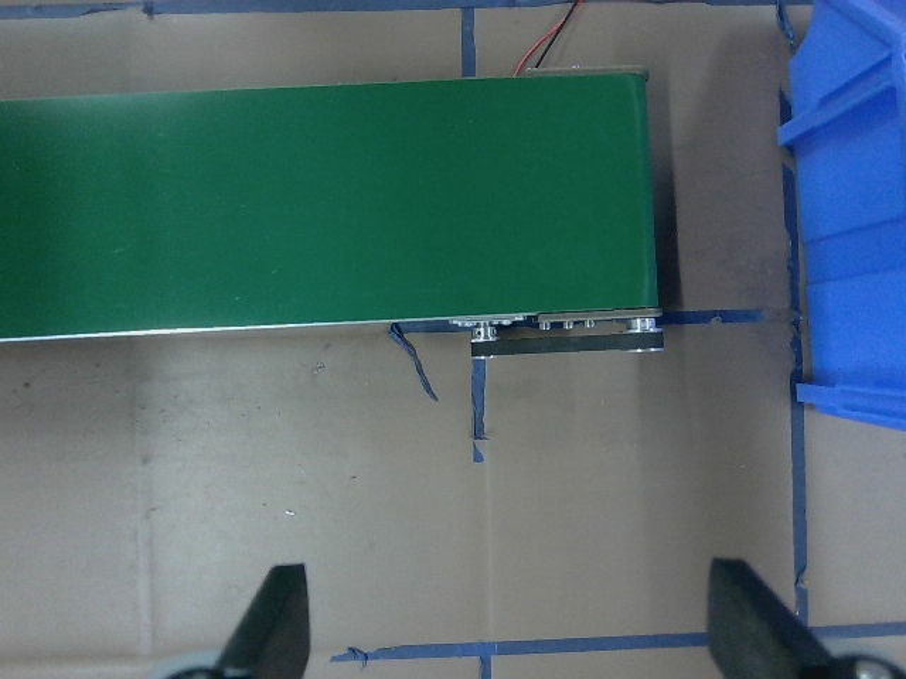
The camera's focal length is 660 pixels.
Along the hand's own axes, what displacement gets it to the blue plastic bin at (844, 133), in m?

Should be 0.237 m to the right, 0.160 m up and 0.281 m forward.

